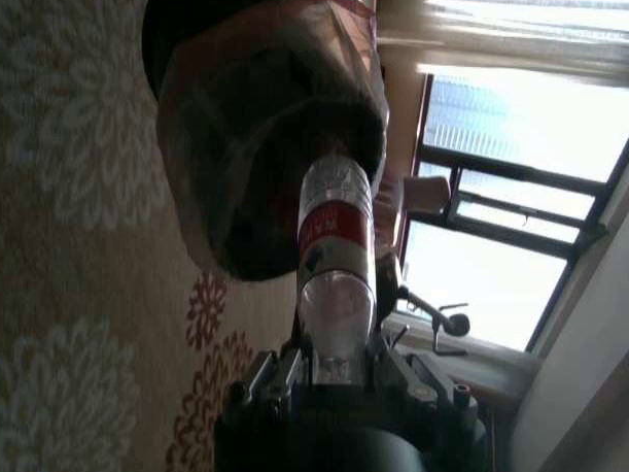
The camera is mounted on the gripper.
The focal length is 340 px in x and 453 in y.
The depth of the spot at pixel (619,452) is 2.7 meters.
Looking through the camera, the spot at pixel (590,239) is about 3.2 meters away.
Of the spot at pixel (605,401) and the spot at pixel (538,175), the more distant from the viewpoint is the spot at pixel (538,175).
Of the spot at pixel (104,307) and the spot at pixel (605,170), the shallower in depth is the spot at pixel (104,307).
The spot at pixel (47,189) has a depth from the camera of 0.6 meters.
